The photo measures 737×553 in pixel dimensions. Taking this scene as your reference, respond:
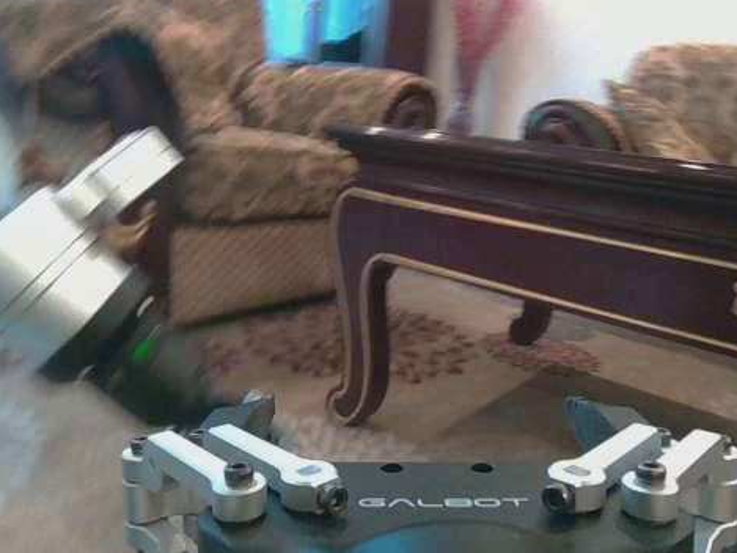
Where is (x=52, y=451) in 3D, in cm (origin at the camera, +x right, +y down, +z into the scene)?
(-46.2, 25.7, 91.7)

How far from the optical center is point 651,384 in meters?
1.417

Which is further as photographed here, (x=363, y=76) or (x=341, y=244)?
(x=363, y=76)

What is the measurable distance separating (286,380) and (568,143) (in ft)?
4.014

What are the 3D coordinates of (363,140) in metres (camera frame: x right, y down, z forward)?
(-0.007, -0.209, 0.946)

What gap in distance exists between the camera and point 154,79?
1136 mm

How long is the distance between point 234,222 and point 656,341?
1216 millimetres

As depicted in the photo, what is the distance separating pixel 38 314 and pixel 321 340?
1.220 metres

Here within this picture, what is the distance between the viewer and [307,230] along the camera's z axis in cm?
160.3

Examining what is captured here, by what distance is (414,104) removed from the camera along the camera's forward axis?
1801 millimetres

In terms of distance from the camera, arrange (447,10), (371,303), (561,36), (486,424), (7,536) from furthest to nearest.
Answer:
(447,10)
(561,36)
(486,424)
(371,303)
(7,536)

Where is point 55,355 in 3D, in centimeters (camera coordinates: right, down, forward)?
(-14.5, 3.7, 28.9)

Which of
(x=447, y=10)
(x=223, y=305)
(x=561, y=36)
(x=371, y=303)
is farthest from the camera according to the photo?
(x=447, y=10)

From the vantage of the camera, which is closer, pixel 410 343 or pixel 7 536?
pixel 7 536

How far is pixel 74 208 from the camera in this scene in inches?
11.85

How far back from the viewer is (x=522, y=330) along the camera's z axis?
161.8 cm

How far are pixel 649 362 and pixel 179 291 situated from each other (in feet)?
3.848

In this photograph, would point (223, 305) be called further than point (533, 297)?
Yes

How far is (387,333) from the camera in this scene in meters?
1.055

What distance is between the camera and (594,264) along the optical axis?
0.773 m

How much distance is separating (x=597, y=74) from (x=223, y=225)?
2067 millimetres

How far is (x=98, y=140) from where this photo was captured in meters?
1.143

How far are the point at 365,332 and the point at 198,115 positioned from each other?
37.03 inches
